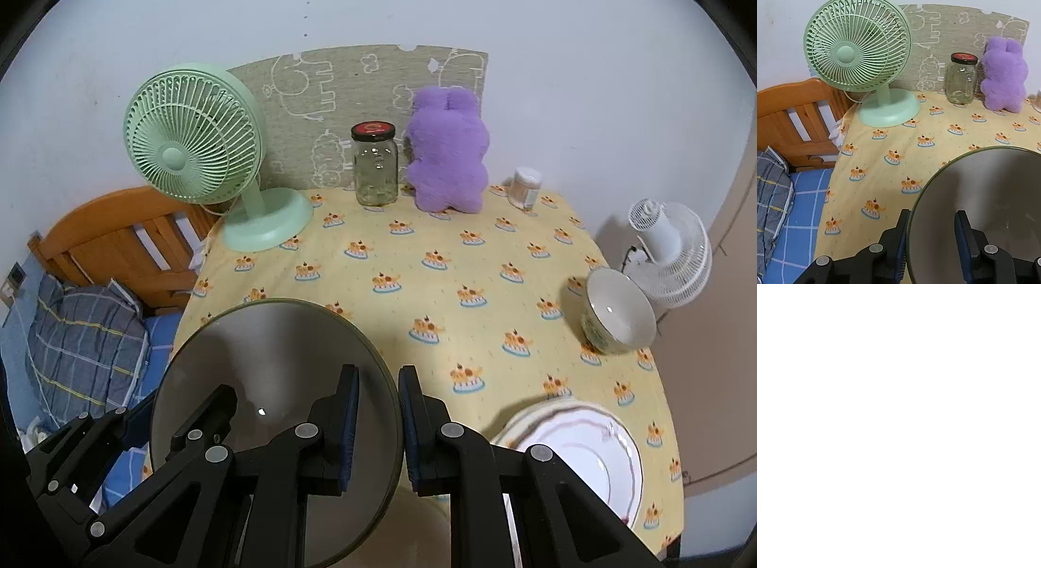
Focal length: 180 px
Range to pixel 890,27?
(A) 15.8 centimeters
(B) 25.3 centimeters
=> (B) 25.3 centimeters
Ranking pixel 979,214 and pixel 804,162 by distance from the camera, which comes out farther?
(A) pixel 979,214
(B) pixel 804,162
=> (B) pixel 804,162
How much is the distance from pixel 920,31 to pixel 890,27?
(A) 23.0 centimeters
(B) 12.5 centimeters
(C) 6.8 centimeters
(D) 3.7 centimeters
=> (A) 23.0 centimeters
What distance is pixel 812,134 from the camera at?
(A) 28.2 centimeters
(B) 44.4 centimeters
(C) 70.0 centimeters
=> (C) 70.0 centimeters
From where the camera is, is pixel 920,31 the more distant one compared to pixel 1032,237?
(A) No
(B) Yes
=> (B) Yes
How far off is pixel 940,41 from whoever took this picture?
(A) 179.1 centimeters
(B) 44.9 centimeters
(C) 89.6 centimeters
(D) 22.5 centimeters
=> (B) 44.9 centimeters
